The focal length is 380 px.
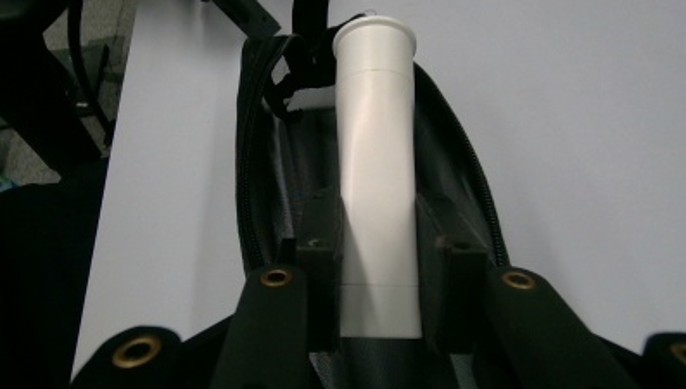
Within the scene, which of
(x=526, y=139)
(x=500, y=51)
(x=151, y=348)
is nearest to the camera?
(x=151, y=348)

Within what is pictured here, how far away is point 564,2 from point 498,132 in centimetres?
13.1

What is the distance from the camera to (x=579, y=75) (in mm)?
232

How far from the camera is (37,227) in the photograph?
0.959 feet

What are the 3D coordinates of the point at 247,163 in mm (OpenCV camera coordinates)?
(-32, -10, 125)

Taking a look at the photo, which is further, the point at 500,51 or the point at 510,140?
the point at 500,51

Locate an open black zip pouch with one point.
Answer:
(270, 182)

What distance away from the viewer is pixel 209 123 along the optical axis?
8.94 inches

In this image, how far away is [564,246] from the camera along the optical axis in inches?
7.19

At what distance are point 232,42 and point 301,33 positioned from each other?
10.7 cm

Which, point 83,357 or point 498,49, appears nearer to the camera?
point 83,357

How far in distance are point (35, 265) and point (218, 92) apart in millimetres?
195

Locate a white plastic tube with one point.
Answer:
(374, 165)

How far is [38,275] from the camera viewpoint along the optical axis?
10.73 inches

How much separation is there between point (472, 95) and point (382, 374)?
0.17m

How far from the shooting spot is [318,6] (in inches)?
6.63

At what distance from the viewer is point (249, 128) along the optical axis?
13.2cm

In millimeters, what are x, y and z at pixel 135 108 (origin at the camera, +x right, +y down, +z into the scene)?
(-132, -55, 235)

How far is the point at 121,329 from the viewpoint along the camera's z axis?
6.81 inches
